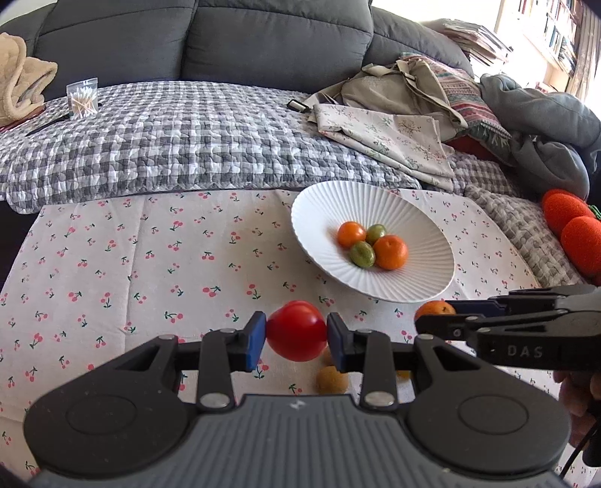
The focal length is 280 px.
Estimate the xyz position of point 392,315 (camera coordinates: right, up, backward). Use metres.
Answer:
(0.106, -0.070, -0.294)

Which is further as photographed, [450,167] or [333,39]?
[333,39]

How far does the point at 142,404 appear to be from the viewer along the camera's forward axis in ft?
0.173

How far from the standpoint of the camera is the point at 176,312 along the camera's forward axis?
0.247m

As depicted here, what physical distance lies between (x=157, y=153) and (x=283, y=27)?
25.57 inches

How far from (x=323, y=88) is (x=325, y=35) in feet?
0.637

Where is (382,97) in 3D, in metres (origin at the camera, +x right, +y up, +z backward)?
(0.234, 0.425, -0.653)

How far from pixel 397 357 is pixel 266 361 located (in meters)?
0.164

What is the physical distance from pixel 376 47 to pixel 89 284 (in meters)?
1.056

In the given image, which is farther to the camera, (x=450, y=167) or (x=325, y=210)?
(x=450, y=167)

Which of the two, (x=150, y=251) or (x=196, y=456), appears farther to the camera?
(x=150, y=251)

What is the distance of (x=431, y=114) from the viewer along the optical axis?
0.587 meters

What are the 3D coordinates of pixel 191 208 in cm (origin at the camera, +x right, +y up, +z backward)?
(-14.2, 5.9, -35.4)

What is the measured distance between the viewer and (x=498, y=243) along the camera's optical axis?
0.422 metres

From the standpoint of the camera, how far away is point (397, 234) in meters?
0.377

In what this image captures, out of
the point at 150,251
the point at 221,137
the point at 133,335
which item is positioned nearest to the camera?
the point at 133,335

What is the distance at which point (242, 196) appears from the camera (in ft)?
1.272

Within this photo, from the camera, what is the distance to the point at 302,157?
430 mm

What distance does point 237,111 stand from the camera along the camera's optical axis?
19.02 inches

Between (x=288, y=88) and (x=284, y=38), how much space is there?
17.3 centimetres

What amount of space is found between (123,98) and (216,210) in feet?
1.576

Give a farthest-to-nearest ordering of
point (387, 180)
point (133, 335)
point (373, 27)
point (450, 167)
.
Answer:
point (373, 27) → point (450, 167) → point (387, 180) → point (133, 335)

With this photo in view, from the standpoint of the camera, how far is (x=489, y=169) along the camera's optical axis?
0.599 m
